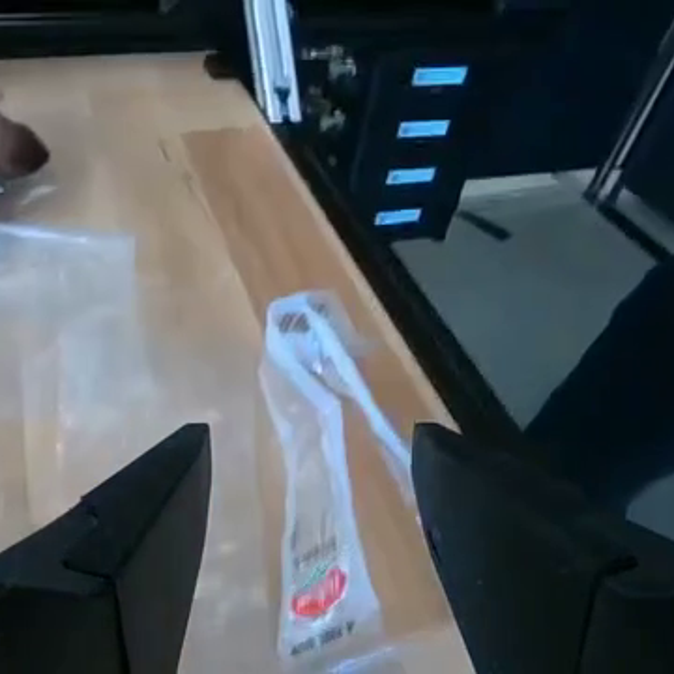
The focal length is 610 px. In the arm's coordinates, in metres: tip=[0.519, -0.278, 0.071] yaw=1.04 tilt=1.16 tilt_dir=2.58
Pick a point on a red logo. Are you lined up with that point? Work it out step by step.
Red logo: at (319, 594)
Where the gripper would land, going straight down: (272, 614)
Offset right in the image ≈ 0.010 m
Offset up in the image ≈ -0.001 m
Image right, in the arm's axes = (cos(yaw), sin(yaw)) = (cos(1.04), sin(1.04)) = (0.506, 0.862)
Image up, in the arm's axes = (-sin(yaw), cos(yaw)) = (-0.862, 0.506)
Move = offset right × image right + offset up × image up = 0.010 × (0.506, 0.862) + (-0.001) × (-0.862, 0.506) = (0.006, 0.008) m
New position = tip + move = (0.519, -0.278) + (0.006, 0.008) = (0.525, -0.270) m
Distance to move = √(0.006² + 0.008²) = 0.010 m
Lined up (within 0.02 m)? 0.010 < 0.02, so yes
